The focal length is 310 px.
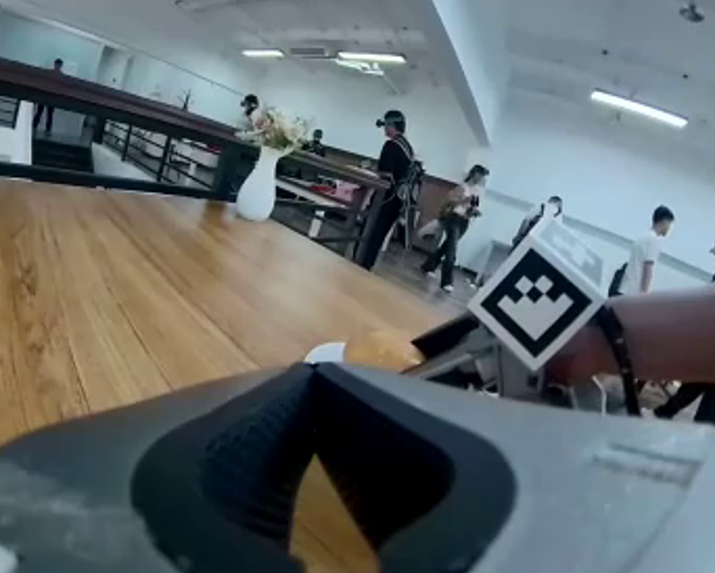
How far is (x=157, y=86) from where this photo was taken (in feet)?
14.08

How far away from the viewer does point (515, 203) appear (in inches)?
182.05

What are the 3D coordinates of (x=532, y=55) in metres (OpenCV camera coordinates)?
(2.600, -2.983, 3.425)

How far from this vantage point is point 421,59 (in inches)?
165.83

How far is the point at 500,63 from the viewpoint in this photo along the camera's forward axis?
11.234 feet

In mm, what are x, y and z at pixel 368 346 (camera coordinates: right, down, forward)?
(12, 59, 324)

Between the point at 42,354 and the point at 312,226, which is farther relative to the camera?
the point at 312,226

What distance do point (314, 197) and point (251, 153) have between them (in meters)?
1.49

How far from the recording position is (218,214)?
731 mm

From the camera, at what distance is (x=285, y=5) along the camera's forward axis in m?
3.71

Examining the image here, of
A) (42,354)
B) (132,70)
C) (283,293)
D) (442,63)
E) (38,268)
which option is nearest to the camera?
(42,354)

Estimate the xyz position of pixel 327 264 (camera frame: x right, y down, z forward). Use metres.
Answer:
(-0.066, -0.047, 0.701)

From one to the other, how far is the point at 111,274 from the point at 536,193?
17.412 feet

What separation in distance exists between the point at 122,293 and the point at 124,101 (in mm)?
593

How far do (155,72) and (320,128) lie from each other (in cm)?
347.3

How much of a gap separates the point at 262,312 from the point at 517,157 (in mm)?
5234

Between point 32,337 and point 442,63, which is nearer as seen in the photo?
point 32,337

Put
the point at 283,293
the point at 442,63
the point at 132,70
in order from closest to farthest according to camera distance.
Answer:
the point at 283,293 < the point at 442,63 < the point at 132,70

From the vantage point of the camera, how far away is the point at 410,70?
4646 mm

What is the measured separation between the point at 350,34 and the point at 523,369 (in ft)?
18.51

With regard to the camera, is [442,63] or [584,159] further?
[584,159]

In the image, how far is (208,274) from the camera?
0.43m

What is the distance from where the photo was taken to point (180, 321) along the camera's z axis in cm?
31.6
